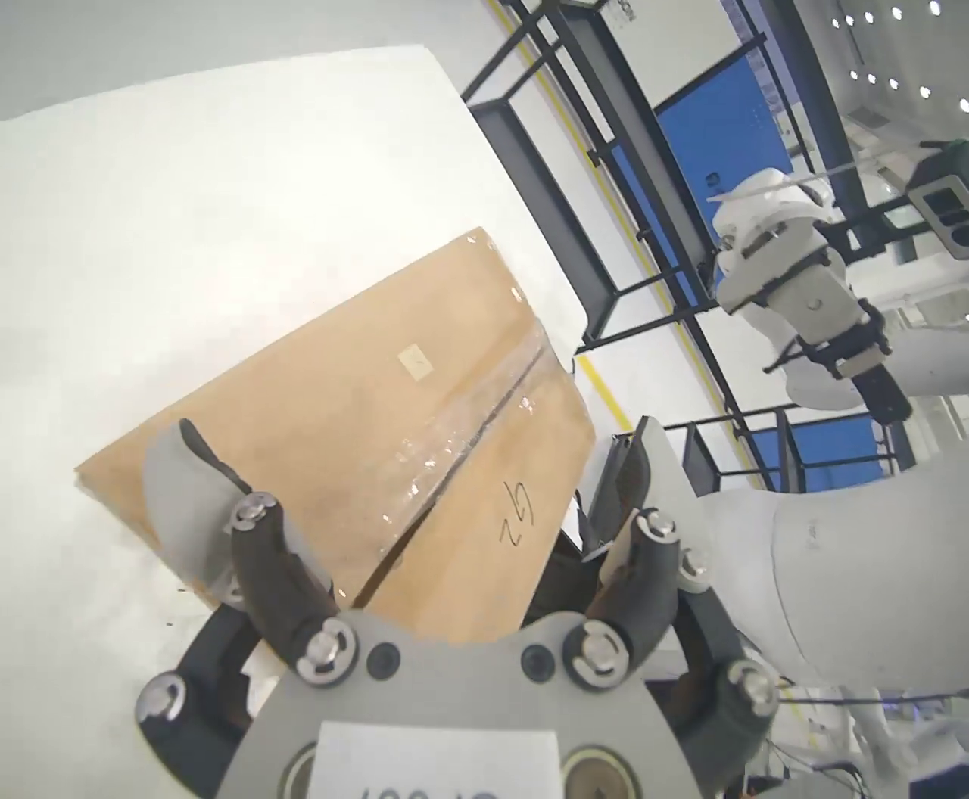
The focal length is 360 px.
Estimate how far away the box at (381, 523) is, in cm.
19.7
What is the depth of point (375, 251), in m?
0.429
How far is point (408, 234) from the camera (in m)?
0.471
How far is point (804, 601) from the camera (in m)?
0.345
